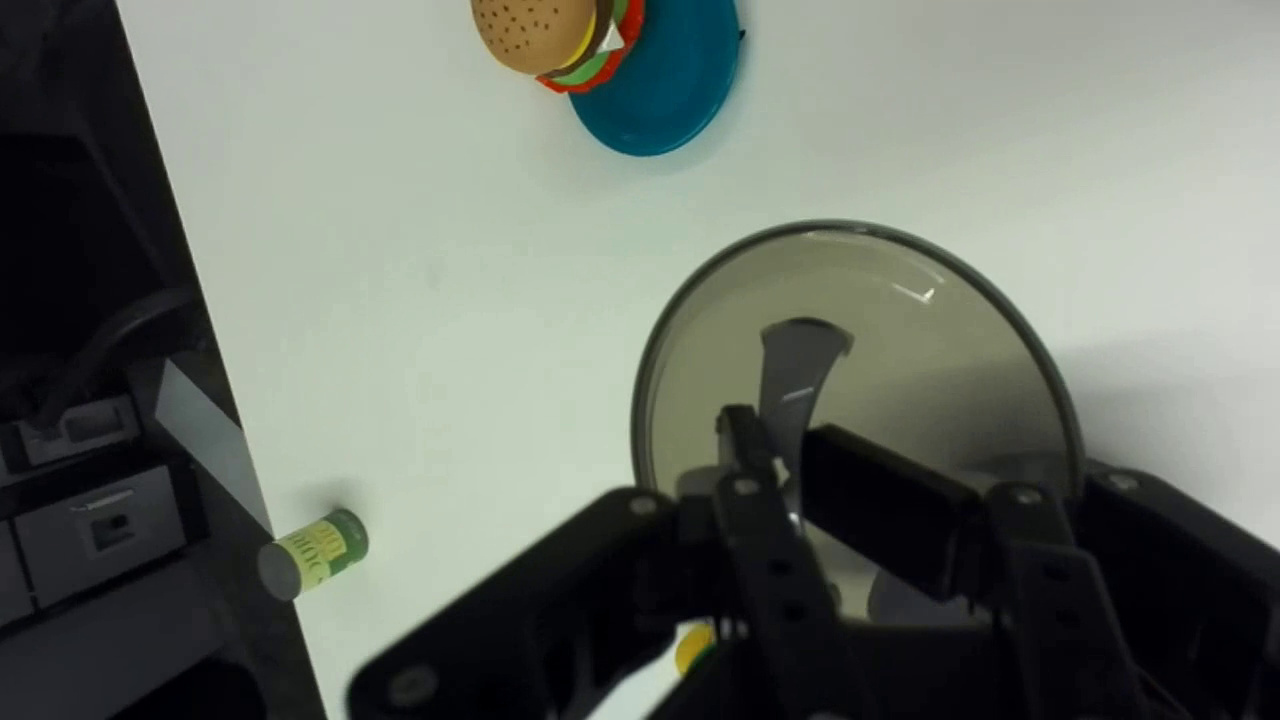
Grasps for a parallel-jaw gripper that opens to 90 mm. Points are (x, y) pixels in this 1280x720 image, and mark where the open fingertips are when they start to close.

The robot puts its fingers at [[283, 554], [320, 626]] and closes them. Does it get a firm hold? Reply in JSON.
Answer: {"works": false, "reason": "slips"}

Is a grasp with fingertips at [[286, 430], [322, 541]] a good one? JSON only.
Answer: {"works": false, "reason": "finger_hits_object"}

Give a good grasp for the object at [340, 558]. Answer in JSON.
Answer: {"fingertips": [[294, 515], [334, 591]]}

